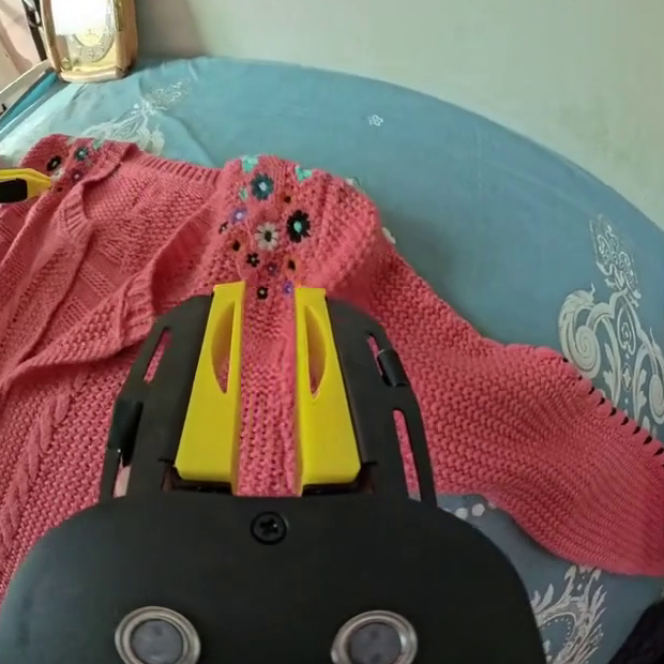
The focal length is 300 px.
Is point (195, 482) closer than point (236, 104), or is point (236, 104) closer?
point (195, 482)

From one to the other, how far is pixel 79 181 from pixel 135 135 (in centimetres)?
11.7

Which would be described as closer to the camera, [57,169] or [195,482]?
[195,482]

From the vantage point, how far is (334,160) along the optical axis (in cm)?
31.1

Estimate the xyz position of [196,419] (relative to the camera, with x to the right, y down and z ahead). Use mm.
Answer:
(-32, 22, 67)

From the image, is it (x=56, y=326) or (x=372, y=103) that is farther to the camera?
(x=372, y=103)

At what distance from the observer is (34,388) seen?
0.180m

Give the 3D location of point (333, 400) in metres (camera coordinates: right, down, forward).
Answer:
(0.001, 0.018, 0.080)

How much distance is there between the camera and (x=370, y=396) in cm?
8.2

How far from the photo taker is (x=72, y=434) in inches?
7.02

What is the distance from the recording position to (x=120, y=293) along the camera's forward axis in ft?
0.671

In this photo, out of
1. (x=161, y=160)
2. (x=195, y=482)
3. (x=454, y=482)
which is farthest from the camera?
(x=161, y=160)

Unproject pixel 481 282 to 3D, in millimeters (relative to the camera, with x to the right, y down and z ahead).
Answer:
(145, -43, 272)

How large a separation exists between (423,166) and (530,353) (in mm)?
236

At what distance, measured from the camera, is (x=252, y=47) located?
0.397 m

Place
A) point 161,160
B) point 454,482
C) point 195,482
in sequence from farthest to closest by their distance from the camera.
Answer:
point 161,160 → point 454,482 → point 195,482

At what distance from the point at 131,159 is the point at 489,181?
46.9 cm

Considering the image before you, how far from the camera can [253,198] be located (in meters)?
0.245

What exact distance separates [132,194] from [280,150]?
0.188 meters

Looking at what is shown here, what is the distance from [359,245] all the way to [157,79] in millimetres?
569

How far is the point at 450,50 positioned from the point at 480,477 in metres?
0.538

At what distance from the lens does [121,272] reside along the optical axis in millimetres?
233

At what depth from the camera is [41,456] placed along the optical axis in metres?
0.164
